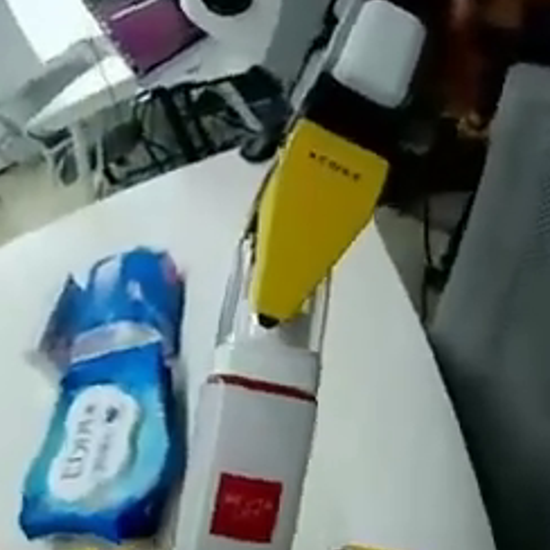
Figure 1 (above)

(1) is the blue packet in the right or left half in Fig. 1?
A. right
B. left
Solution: B
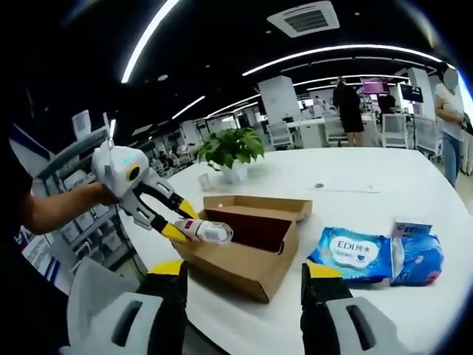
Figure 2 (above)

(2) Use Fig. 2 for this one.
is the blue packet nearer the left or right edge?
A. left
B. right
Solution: B
